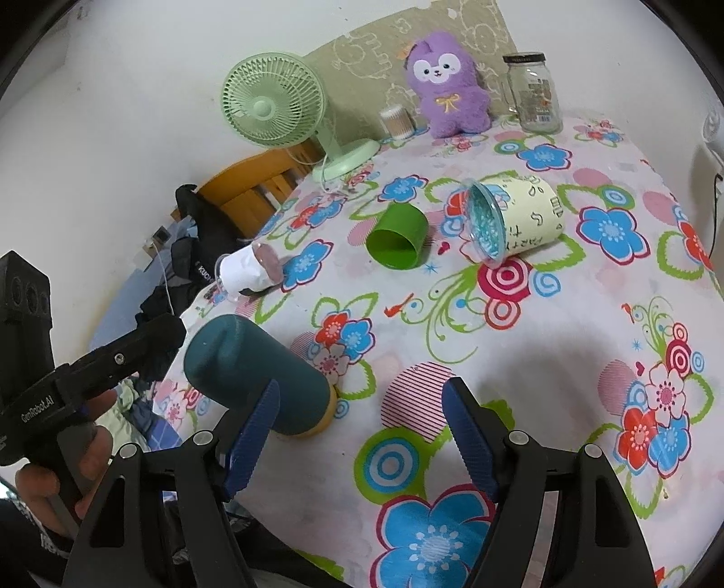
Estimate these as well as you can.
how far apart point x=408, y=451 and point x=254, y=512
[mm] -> Straight line: 146 mm.
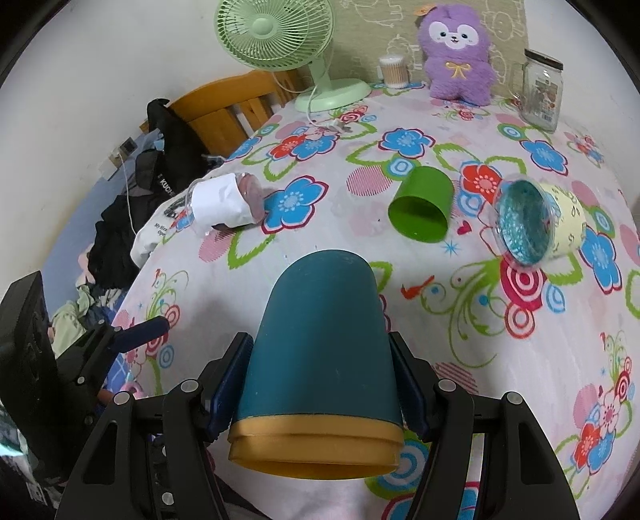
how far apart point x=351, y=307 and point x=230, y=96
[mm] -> Straight line: 815 mm.
